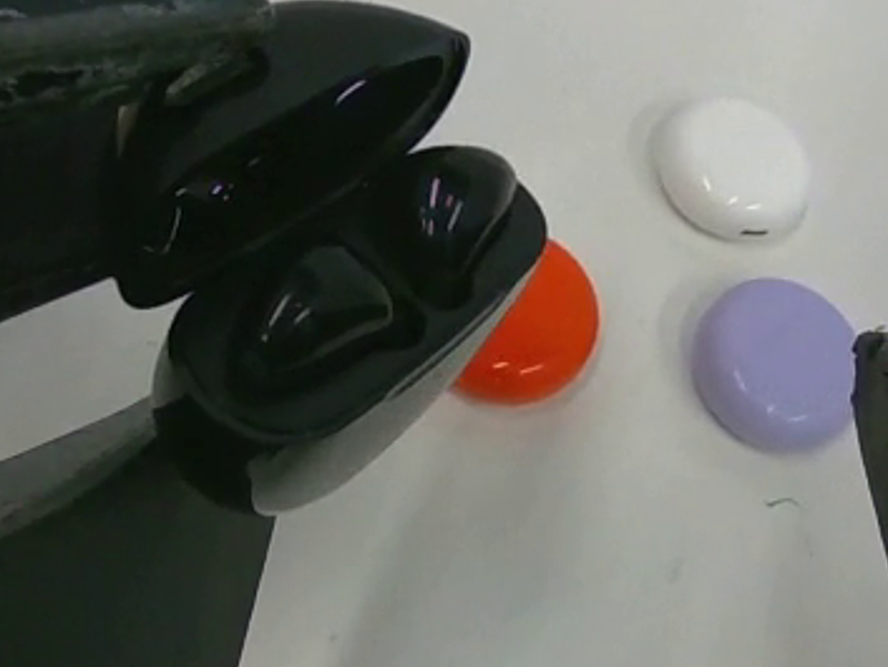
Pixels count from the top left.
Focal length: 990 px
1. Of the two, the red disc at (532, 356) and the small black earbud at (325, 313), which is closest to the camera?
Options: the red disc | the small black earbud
the small black earbud
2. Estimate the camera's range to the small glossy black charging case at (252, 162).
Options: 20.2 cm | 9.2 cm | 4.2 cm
9.2 cm
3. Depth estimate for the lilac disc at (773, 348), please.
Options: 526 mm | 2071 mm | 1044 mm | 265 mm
265 mm
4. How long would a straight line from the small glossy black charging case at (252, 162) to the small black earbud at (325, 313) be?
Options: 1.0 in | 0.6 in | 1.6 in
0.6 in
